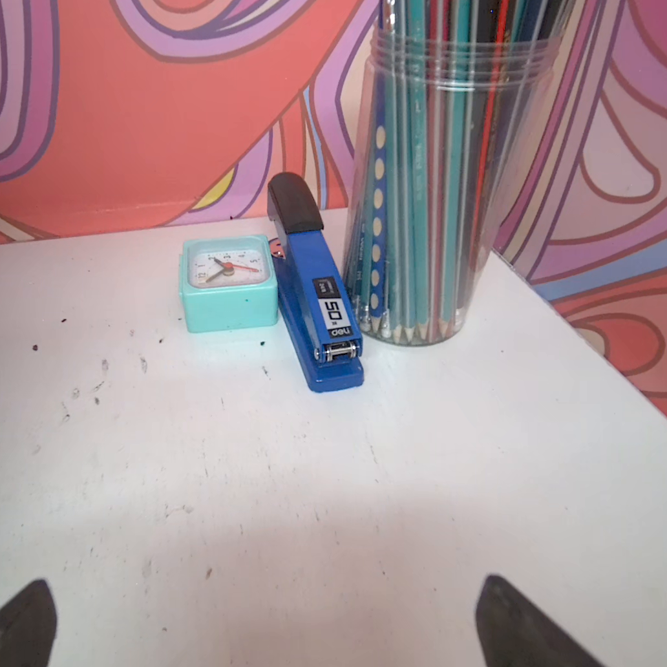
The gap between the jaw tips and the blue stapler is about 17.2 centimeters.
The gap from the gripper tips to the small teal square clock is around 21.2 centimeters.
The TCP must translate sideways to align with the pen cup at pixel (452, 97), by 8.0 centimeters to the right.
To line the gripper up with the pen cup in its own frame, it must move 9.7 centimeters up.
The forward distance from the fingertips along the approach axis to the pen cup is 15.9 centimeters.
